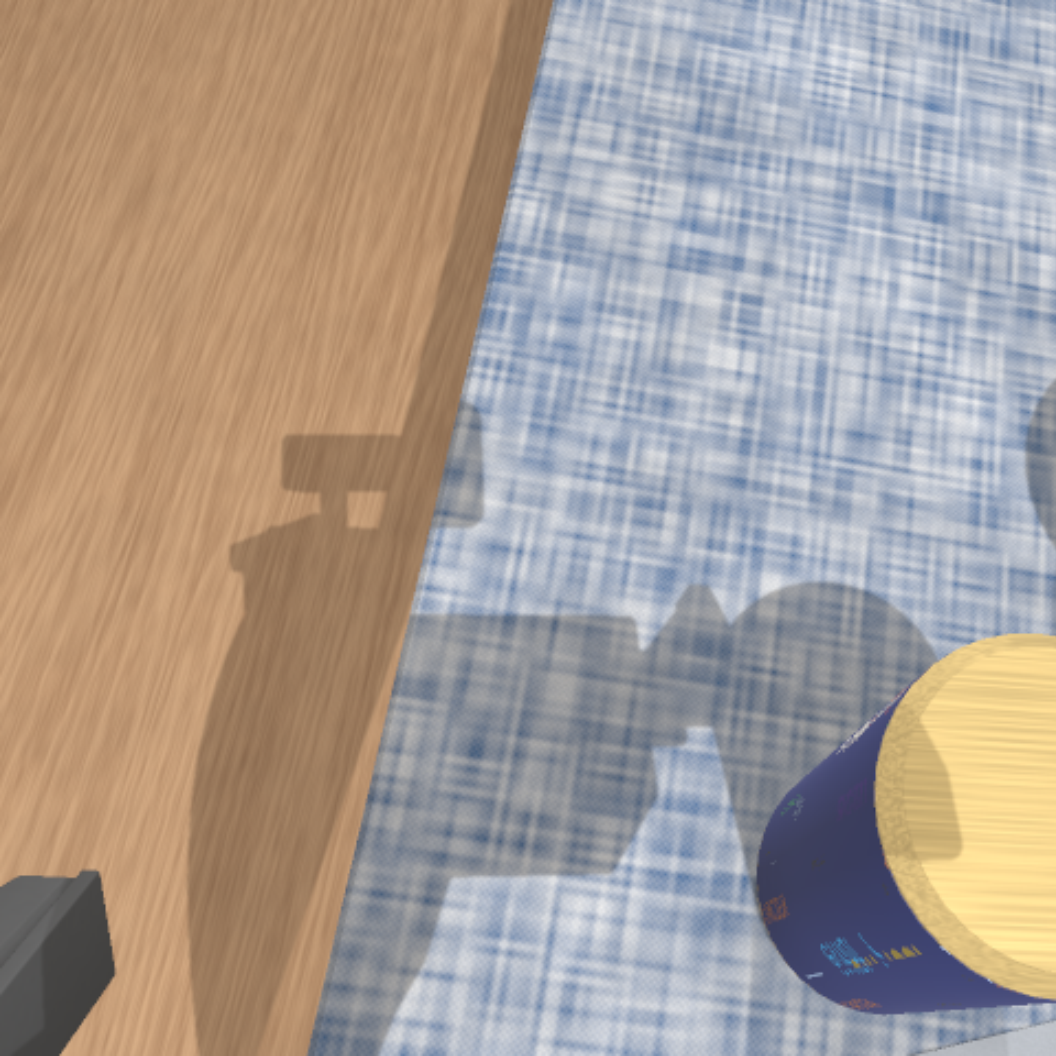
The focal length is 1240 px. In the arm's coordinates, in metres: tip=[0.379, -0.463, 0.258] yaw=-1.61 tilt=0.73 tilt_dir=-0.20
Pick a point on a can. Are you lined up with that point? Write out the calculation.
Can: pixel (997, 839)
Spot straight below the gripper: (596, 1013)
Offset right in the picture ≈ 0.061 m
Offset up in the picture ≈ 0.027 m
Picture right, in the arm's axes = (cos(yaw), sin(yaw)) = (cos(-1.61), sin(-1.61)) = (-0.039, -0.999)
Picture up, in the arm's axes = (-sin(yaw), cos(yaw)) = (0.999, -0.039)
Move = offset right * picture right + offset up * picture up = 0.061 * (-0.039, -0.999) + 0.027 * (0.999, -0.039) = (0.025, -0.062) m
Goal = tip + move = (0.379, -0.463) + (0.025, -0.062) = (0.404, -0.525) m
Distance to move = sqrt(0.025^2 + (-0.062)^2) = 0.067 m
Lined up (within 0.02 m)? 0.067 >= 0.02, so no
